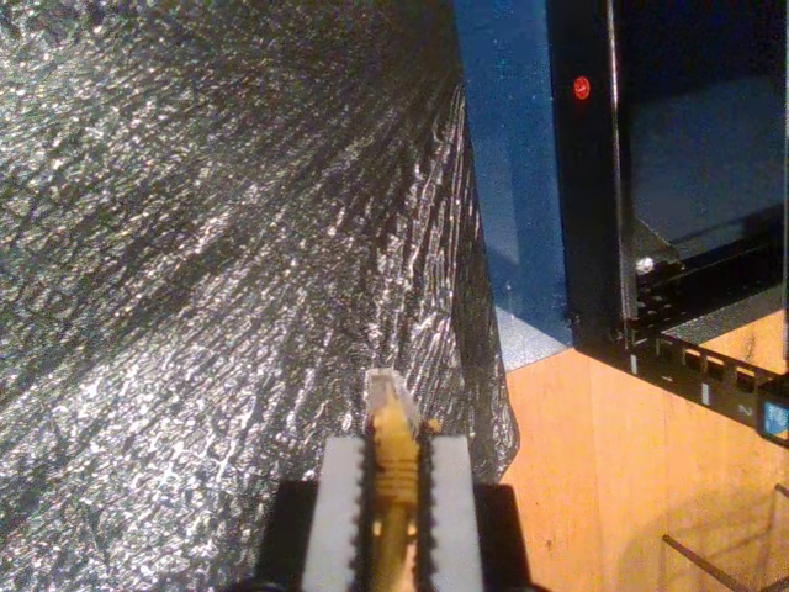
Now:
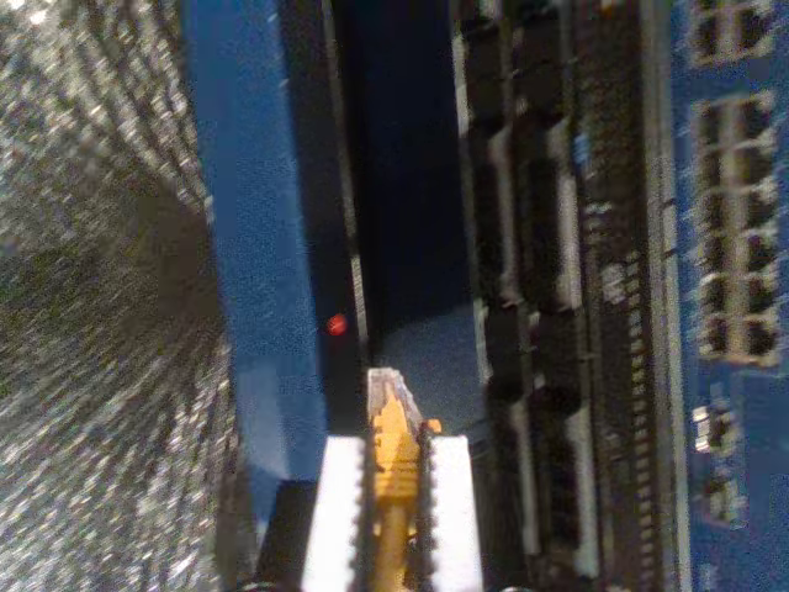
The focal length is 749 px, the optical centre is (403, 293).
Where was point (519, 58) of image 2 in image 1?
out of view
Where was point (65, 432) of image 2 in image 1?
[304, 177]
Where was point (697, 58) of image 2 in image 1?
out of view
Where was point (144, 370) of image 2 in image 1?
[379, 117]
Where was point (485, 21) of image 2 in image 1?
out of view
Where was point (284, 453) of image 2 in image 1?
[514, 235]
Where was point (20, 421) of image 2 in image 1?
[261, 161]
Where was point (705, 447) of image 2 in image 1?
out of view
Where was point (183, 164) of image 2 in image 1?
out of view
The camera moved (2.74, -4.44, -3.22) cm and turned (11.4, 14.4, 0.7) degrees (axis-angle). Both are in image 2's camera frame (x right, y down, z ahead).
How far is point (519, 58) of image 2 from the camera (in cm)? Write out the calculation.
In image 1: out of view, so can't triangulate
Depth by eye: about 28.9 cm
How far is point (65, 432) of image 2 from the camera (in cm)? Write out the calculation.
In image 1: (304, 177)
Lens distortion: small
Corrected for the turn = (304, 177) rotated by (-11.4, -14.4, -0.7) degrees = (103, 327)
Parallax in y = 327 - 432 = -105 px
Pixels from centre = 327 - 293 = 34 px
Depth = (focal length * move down - pixels from centre * move ahead) / parallax = (749 * (-4.44) - 34 * (-3.22)) / (-105) = (-3325.56 - (-109.48)) / (-105) = -3216.08 / (-105) = 30.6 cm
